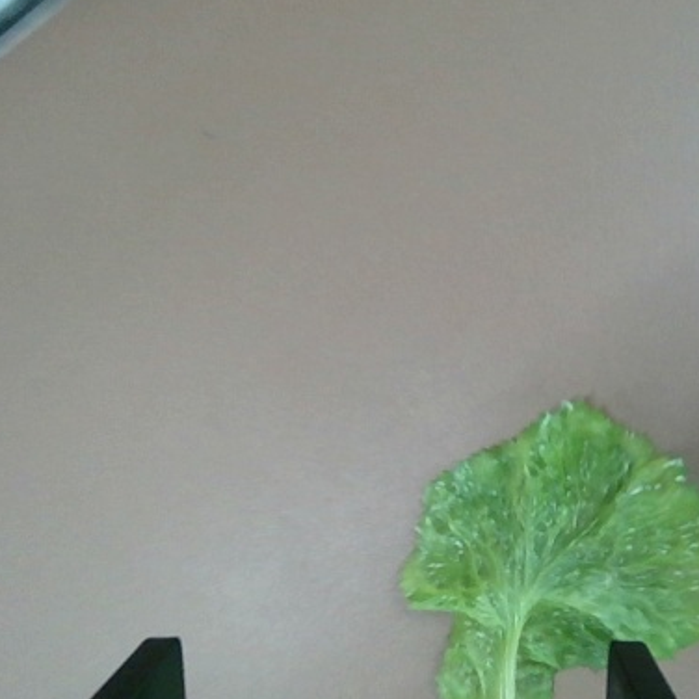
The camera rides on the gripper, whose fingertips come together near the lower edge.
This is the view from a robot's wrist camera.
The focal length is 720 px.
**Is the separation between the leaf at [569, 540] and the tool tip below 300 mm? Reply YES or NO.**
YES.

